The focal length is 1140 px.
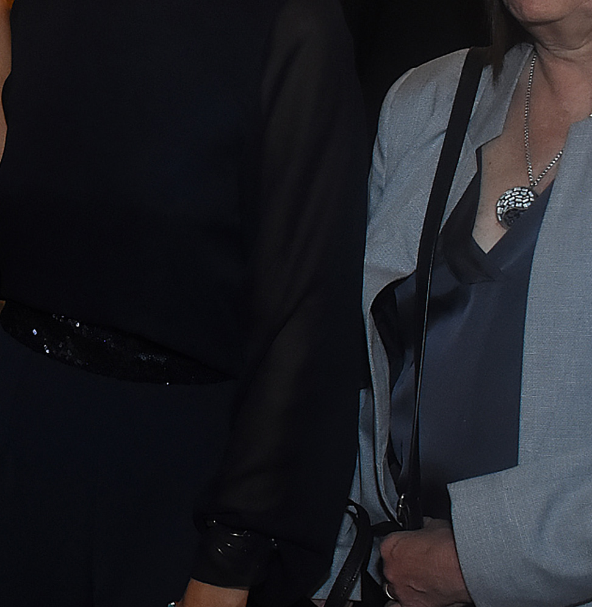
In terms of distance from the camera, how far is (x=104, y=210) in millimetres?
1267

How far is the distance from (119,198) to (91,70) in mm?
162

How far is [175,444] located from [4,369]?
245 mm

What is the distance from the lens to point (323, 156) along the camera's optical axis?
1200mm

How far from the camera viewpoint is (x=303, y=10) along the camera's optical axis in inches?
47.5

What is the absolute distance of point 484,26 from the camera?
1633mm

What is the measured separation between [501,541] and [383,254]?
0.33 m

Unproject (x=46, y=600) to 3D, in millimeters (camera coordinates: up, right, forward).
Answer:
(-348, -294, 1351)

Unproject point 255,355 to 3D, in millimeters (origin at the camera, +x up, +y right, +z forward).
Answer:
(-55, -44, 1223)

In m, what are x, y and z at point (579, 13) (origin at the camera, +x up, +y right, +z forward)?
(0.31, 0.30, 1.23)

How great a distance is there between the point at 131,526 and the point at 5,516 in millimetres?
179

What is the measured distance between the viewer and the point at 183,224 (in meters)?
1.24

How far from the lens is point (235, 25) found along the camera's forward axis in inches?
48.3

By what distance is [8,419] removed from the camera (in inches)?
53.5

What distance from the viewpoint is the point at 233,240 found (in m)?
1.26

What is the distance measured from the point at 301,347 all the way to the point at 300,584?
259 mm

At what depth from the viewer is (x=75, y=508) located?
1316mm

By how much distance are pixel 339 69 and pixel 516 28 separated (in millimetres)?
285
